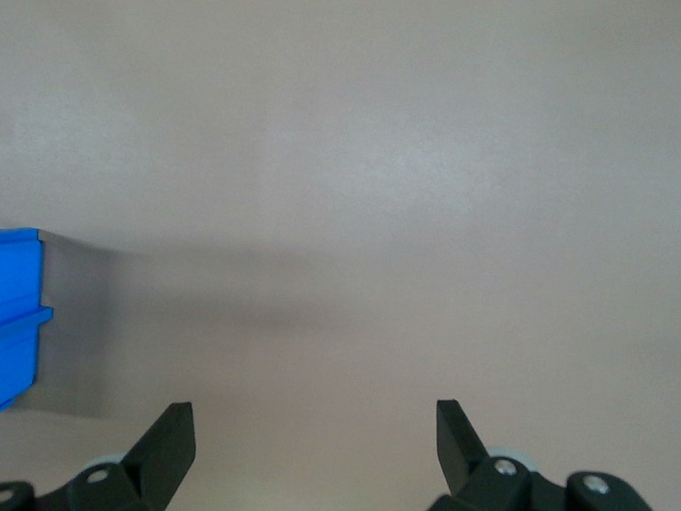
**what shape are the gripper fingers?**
they're angular and bent, with blunt, squared-off tips.

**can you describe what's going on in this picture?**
the view looks onto a plain, pale greyish-beige surface with soft light reflecting off it. part of a bright blue object pokes in at the left edge and casts a shadow, and two black gripper fingers show at the bottom. nothing is being held between the fingers.

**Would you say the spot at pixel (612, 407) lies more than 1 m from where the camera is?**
No.

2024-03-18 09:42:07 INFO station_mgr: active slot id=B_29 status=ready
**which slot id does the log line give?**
the slot id in the log is B_29.

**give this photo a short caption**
an open black gripper over a mostly bare, pale surface.

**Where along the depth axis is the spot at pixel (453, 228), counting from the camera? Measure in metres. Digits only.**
0.603

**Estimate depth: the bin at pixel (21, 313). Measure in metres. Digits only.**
0.564

